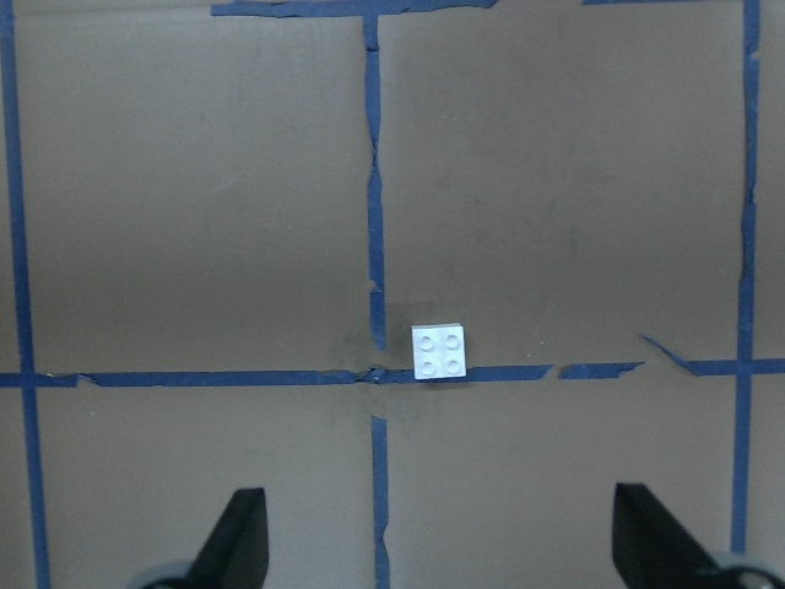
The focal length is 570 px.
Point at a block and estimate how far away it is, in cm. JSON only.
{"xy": [437, 344], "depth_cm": 35.5}
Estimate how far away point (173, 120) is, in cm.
37.1
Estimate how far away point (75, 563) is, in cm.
39.5
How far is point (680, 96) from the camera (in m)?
0.359
